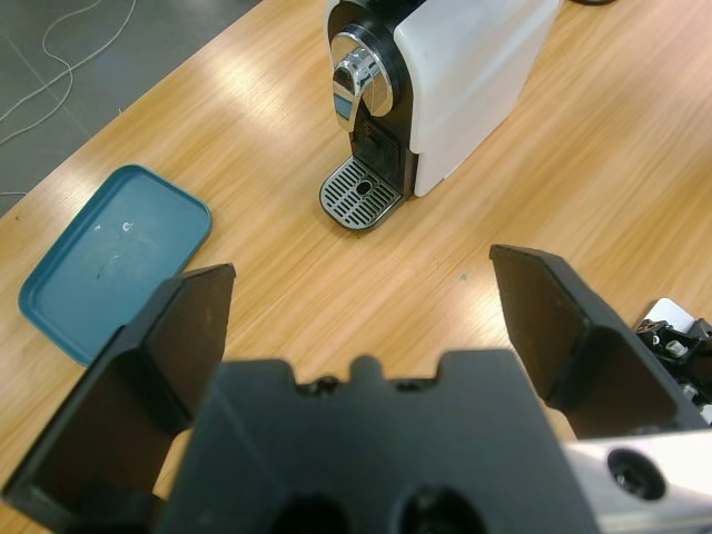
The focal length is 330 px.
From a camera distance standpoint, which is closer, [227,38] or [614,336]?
[614,336]

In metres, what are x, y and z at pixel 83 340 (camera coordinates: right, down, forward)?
(-0.340, 0.064, 0.398)

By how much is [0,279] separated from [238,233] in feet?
1.092

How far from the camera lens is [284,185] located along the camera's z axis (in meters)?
0.432

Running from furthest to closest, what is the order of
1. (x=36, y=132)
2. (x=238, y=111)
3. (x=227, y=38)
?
(x=36, y=132)
(x=227, y=38)
(x=238, y=111)

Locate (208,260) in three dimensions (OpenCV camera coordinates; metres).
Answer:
(-0.194, -0.035, 0.414)

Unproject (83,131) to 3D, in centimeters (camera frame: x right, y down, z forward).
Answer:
(-123.1, -69.0, 142.8)

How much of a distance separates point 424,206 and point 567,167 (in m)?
0.185

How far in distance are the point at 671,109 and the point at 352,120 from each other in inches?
17.61

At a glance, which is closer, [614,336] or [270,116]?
[614,336]

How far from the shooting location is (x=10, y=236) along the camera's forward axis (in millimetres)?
442

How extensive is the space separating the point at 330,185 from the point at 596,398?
0.370m

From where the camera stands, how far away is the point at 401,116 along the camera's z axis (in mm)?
272

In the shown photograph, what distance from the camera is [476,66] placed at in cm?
27.1

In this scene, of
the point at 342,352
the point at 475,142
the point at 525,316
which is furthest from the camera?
the point at 475,142

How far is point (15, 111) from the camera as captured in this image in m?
1.496

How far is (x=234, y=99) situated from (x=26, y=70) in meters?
2.036

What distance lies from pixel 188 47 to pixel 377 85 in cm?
177.2

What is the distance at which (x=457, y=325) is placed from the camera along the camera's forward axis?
0.373m

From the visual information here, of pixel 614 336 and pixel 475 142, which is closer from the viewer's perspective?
pixel 614 336

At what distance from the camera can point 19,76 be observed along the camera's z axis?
1554 millimetres

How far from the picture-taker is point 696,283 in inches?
14.32

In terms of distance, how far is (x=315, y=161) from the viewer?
43.8cm
